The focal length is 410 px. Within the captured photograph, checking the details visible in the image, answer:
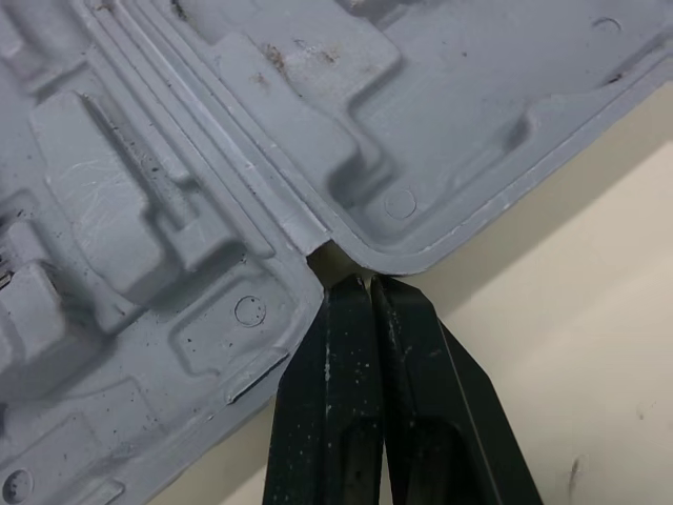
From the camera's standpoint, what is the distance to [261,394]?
8.3 centimetres

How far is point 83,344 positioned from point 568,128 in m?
0.123

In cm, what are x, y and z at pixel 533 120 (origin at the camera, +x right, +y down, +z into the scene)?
(4.4, -3.0, 9.1)

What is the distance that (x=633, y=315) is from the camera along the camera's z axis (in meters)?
0.102

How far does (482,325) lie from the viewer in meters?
0.103

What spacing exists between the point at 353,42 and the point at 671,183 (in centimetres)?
9.3

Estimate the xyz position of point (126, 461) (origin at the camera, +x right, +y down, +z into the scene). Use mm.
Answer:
(-47, 46, 91)

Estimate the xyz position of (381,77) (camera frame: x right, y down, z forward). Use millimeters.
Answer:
(12, -46, 107)

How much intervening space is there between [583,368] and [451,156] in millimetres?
62

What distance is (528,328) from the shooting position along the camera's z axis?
103mm

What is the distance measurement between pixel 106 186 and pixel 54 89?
0.050 meters

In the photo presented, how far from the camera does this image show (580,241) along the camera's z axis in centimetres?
10.6

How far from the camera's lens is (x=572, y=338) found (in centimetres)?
10.2

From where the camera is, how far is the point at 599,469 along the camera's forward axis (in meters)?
0.094

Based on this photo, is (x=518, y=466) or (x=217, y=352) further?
(x=217, y=352)

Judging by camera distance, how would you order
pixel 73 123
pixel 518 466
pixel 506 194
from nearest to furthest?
pixel 518 466, pixel 506 194, pixel 73 123

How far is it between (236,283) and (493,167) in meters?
0.069

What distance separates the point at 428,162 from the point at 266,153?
0.133ft

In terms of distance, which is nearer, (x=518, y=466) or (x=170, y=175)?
(x=518, y=466)

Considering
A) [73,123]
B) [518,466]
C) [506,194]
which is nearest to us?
[518,466]

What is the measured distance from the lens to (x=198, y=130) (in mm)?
99

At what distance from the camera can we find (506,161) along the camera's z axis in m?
0.090
